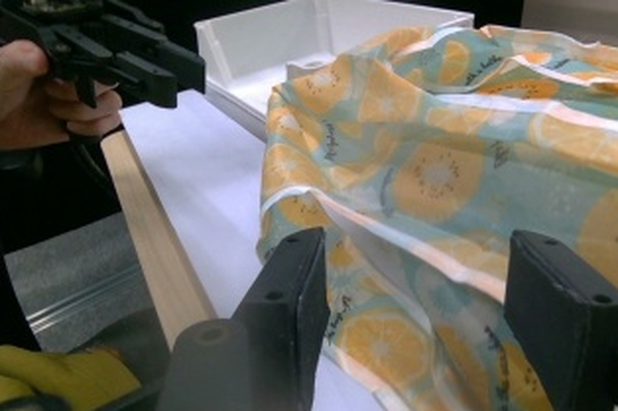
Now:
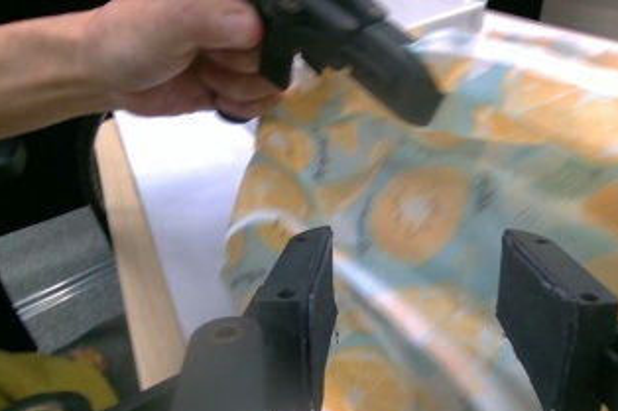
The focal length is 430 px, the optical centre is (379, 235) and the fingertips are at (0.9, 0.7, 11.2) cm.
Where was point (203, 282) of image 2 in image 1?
[236, 257]
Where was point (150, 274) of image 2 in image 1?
[172, 258]
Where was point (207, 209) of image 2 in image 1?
[236, 187]
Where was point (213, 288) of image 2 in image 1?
[247, 261]
